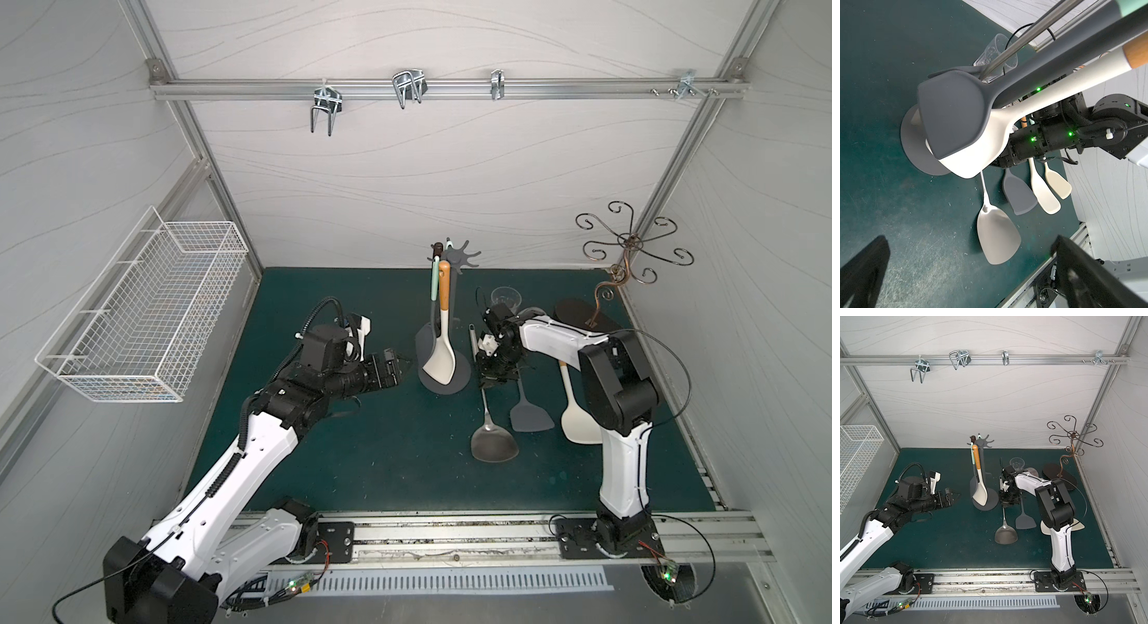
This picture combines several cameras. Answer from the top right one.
I need to point straight at the grey spatula at <953, 120>. How much left/right, how much up/down? Give it in mm. Roughly is fine. Write numbers in words.

Left twenty-two millimetres; up twenty-five millimetres.

What's the distance to the grey spatula at <953, 120> from the camera position? Give it in mm. Roughly is fine. Write numbers in words.

Two hundred one millimetres.

The steel spatula at <997, 234>, left or right of the fingertips, and how much? Give it in mm. Roughly is fine. Write numbers in words.

Right fifty-four millimetres.

